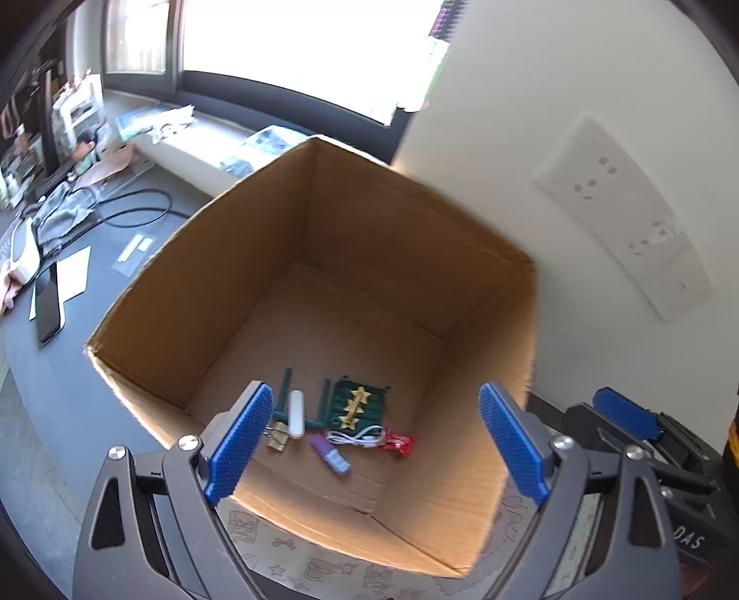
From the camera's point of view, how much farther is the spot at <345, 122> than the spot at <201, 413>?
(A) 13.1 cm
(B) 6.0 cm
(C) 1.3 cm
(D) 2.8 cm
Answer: A
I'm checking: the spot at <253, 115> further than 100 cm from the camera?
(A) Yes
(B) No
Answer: B
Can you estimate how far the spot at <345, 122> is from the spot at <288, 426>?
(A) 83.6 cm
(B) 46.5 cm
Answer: B
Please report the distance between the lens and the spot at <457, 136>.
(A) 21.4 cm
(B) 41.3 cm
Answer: A
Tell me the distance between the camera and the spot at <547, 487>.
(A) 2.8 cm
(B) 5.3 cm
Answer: B
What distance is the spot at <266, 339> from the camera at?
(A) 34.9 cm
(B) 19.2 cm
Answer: A
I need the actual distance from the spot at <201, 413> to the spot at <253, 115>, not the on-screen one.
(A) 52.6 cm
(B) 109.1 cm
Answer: A
